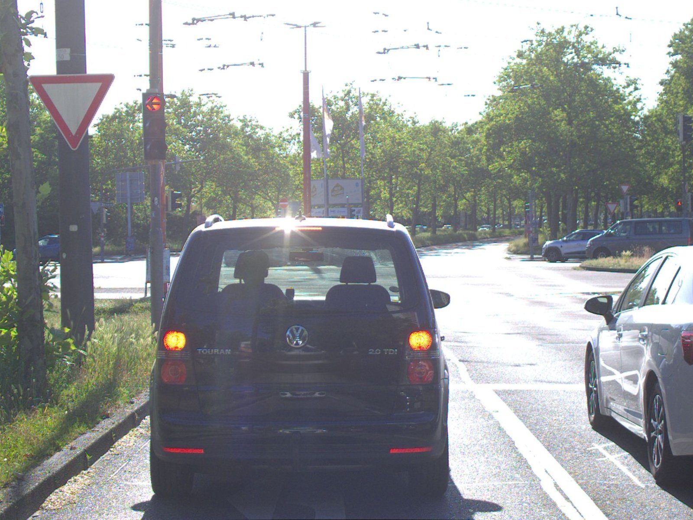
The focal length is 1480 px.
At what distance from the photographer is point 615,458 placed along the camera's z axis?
34.1ft

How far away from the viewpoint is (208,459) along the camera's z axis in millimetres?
7980

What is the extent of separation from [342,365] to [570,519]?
1495 mm

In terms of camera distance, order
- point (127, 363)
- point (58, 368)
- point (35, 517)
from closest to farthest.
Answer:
point (35, 517)
point (58, 368)
point (127, 363)

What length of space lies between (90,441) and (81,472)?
3.56ft

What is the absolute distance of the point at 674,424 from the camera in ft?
29.5

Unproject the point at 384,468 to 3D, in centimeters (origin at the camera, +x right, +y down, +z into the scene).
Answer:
(20, 111, 797)

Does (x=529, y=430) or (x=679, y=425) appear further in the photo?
(x=529, y=430)

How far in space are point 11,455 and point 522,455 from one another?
360cm

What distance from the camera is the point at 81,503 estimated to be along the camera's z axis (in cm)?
847

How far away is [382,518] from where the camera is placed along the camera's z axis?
813cm

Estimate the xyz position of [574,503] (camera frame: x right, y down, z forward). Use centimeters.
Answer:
(130, 139, 850)

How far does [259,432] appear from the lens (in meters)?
7.97

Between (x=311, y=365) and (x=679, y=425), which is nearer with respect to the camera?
(x=311, y=365)

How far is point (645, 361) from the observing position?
976 cm

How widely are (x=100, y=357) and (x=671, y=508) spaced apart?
253 inches

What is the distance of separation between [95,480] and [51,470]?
1.48 feet

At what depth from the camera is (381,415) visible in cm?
801

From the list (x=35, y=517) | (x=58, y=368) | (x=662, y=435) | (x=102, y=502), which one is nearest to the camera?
(x=35, y=517)

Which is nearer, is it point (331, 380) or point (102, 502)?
point (331, 380)

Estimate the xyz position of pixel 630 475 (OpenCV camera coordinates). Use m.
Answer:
(1.83, 1.38, 9.55)

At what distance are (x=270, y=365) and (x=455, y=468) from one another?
235cm

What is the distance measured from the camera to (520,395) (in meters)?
14.2
